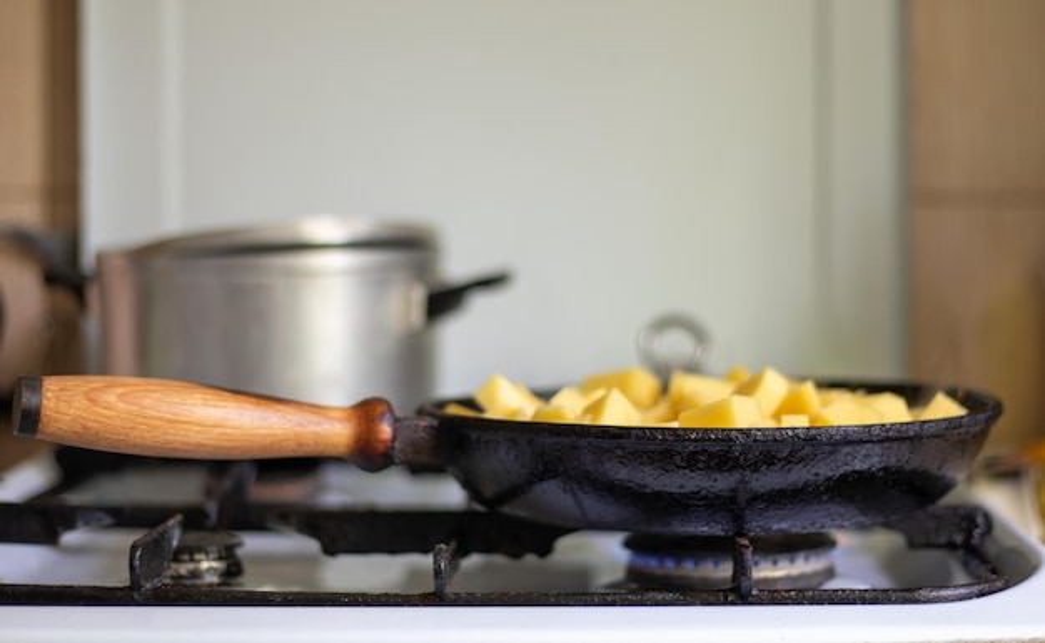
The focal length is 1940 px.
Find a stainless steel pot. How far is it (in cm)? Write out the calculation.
Location: (281, 311)
Endpoints: (100, 311), (504, 278)
Apparent size = √((504 - 100)² + (311 - 278)²) = 405 px
Actual size ≈ 24.2 cm
Distance = focal length × actual size / apparent size = 1940 × 24.2 / 405 = 115.9 cm
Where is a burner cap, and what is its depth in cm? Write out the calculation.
Location: (718, 561)
Endpoints: (628, 561), (830, 561)
Apparent size = 830 - 628 = 202 px
Actual size ≈ 9.6 cm
Distance = focal length × actual size / apparent size = 1940 × 9.6 / 202 = 92.2 cm
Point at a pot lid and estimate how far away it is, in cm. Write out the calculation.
Location: (294, 239)
Endpoints: (127, 253), (431, 229)
Apparent size = √((431 - 127)² + (253 - 229)²) = 305 px
Actual size ≈ 18.1 cm
Distance = focal length × actual size / apparent size = 1940 × 18.1 / 305 = 115.1 cm
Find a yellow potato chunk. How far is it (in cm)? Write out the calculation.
Location: (723, 415)
Endpoints: (678, 420), (760, 410)
Apparent size = √((760 - 678)² + (420 - 410)²) = 83 px
Actual size ≈ 3.6 cm
Distance = focal length × actual size / apparent size = 1940 × 3.6 / 83 = 84.1 cm
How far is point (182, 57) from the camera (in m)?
1.386
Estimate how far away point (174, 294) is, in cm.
115.0
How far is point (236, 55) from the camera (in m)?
1.386
